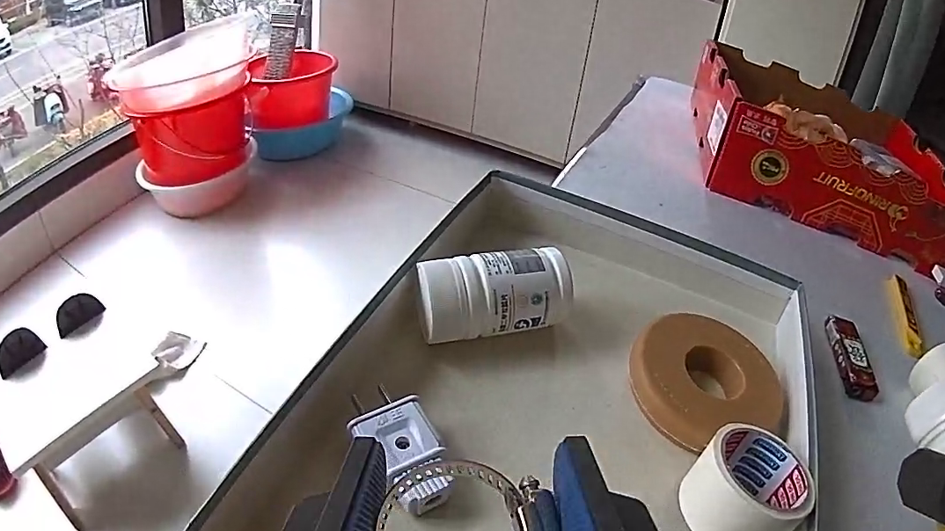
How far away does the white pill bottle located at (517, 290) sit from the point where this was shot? 24.3 cm
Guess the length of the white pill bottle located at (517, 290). 7.1 cm
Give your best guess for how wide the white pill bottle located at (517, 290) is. 3.7 cm
